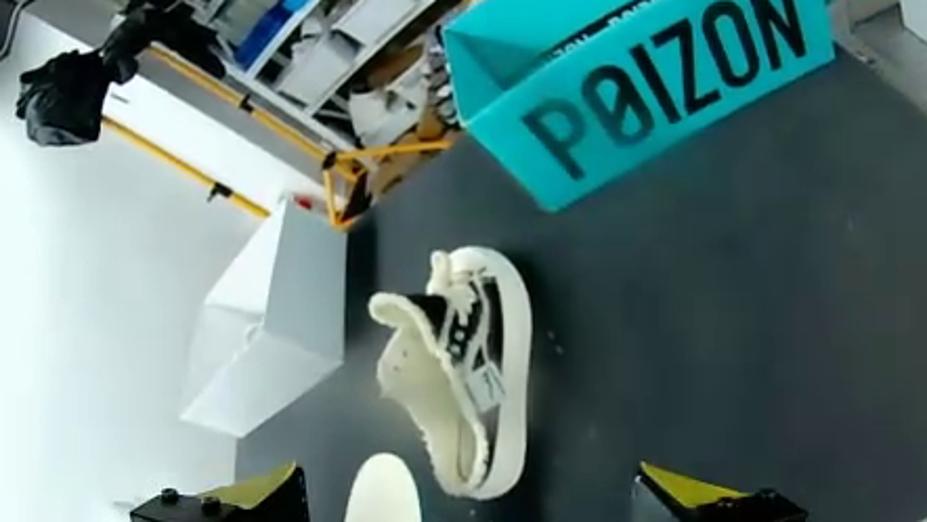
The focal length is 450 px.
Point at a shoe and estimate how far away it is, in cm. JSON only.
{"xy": [466, 367], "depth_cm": 37.2}
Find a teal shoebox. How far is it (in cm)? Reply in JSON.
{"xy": [659, 61], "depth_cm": 32.1}
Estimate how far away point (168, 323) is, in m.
1.567
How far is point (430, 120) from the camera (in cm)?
221.5
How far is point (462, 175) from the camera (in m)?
0.629
